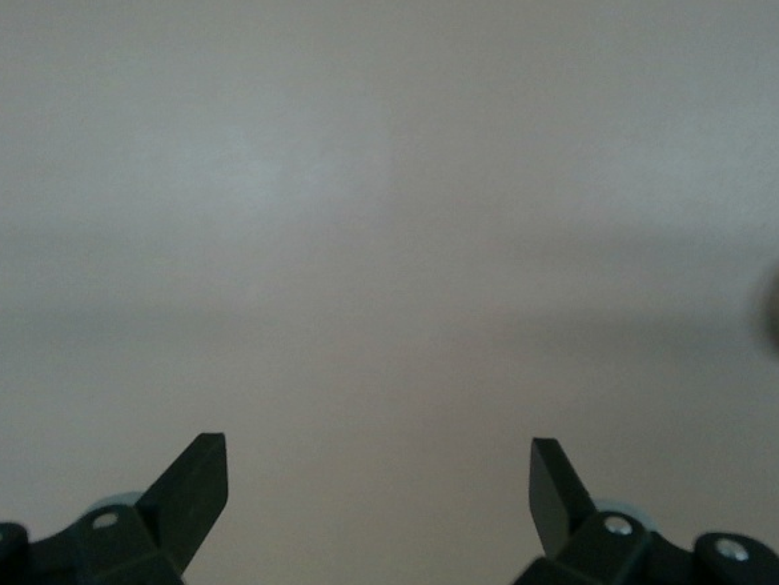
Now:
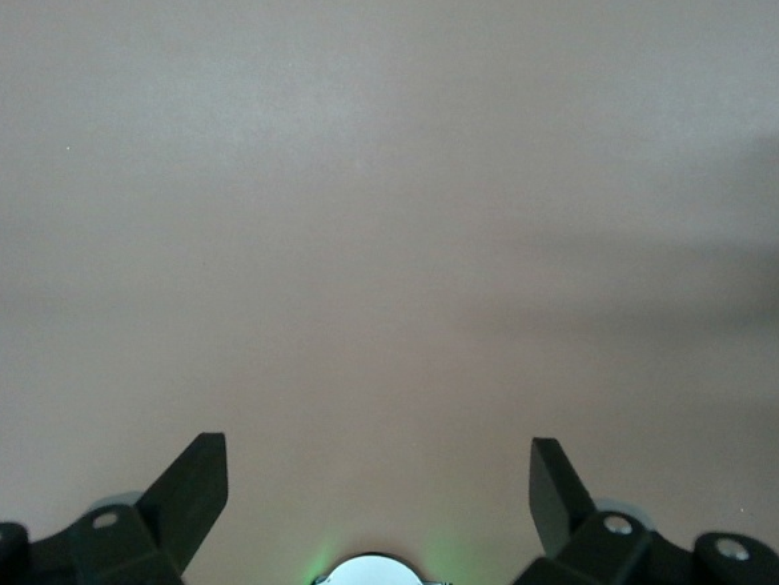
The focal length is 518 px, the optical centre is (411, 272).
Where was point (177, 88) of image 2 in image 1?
[53, 210]
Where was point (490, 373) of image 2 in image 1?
[407, 525]
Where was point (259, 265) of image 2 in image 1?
[144, 401]
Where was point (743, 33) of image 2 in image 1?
[676, 143]
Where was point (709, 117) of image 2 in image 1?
[643, 236]
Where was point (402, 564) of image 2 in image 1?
out of view
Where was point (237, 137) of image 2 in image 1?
[118, 262]
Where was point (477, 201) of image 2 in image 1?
[383, 331]
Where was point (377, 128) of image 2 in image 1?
[269, 251]
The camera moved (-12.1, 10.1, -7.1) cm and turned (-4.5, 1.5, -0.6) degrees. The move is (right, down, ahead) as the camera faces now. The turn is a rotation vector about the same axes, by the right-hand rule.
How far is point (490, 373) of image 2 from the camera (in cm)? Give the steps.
Match in image 1: (407, 525)
Lens distortion: small
Corrected for the turn = (407, 525) rotated by (4.5, -1.5, 0.6) degrees = (391, 476)
Disparity in y = 476 - 373 = 103 px
Pixels from centre = 476 - 272 = 204 px
Depth = (focal length * move down - pixels from centre * move ahead) / disparity = (518 * 10.1 - 204 * (-7.1)) / 103 = (5231.8 - (-1448.4)) / 103 = 6680.2 / 103 = 64.9 cm
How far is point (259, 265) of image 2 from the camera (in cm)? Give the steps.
Match in image 1: (144, 401)
Lens distortion: small
Corrected for the turn = (144, 401) rotated by (4.5, -1.5, 0.6) degrees = (130, 357)
Disparity in x = 130 - 259 = -129 px
Pixels from centre = 130 - 411 = -281 px
Depth = (focal length * move right - pixels from centre * move ahead) / disparity = (518 * (-12.1) - (-281) * (-7.1)) / (-129) = (-6267.8 - 1995.1) / (-129) = -8262.9 / (-129) = 64.1 cm
